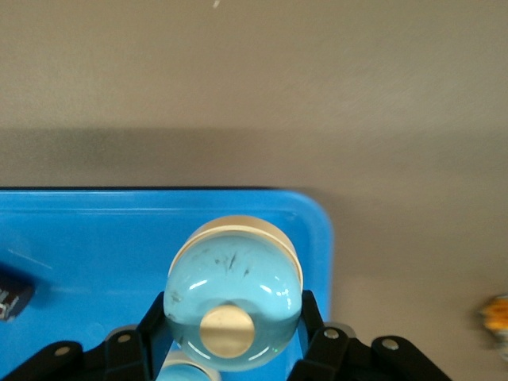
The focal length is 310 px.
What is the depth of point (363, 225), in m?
0.248
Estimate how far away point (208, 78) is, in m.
0.224
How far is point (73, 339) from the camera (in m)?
0.270
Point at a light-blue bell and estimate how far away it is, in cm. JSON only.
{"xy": [234, 278], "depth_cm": 11.5}
